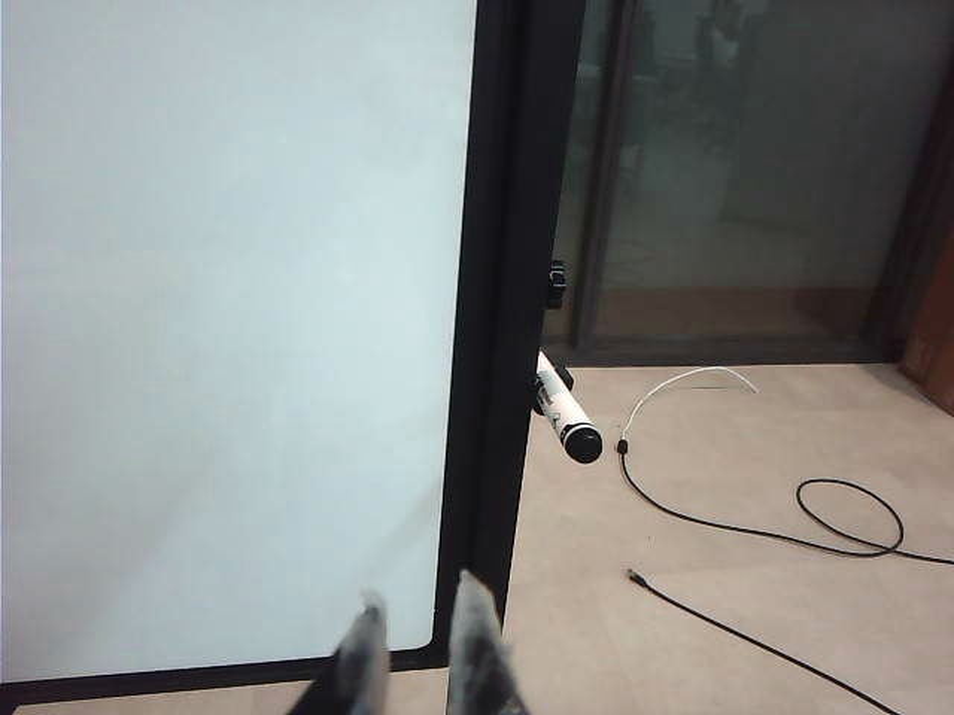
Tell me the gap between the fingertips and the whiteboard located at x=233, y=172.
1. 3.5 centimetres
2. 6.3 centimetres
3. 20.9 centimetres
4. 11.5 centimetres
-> 3
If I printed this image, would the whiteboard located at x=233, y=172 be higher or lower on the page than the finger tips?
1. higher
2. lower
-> 1
